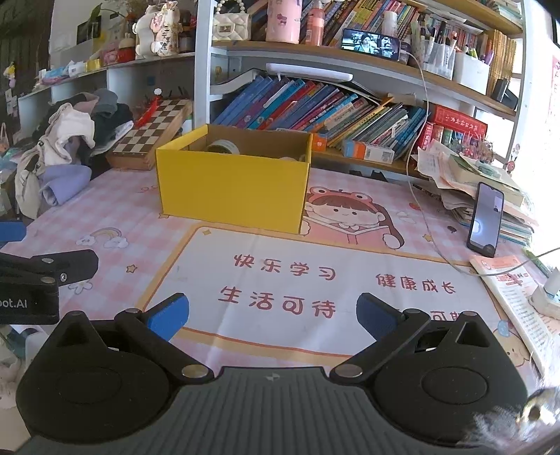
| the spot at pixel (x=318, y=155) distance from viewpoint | 26.9 inches |
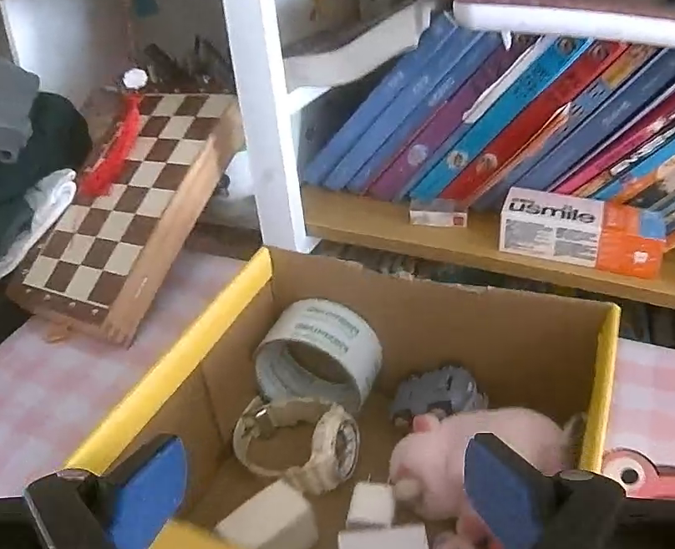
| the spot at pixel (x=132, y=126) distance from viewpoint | 23.6 inches |
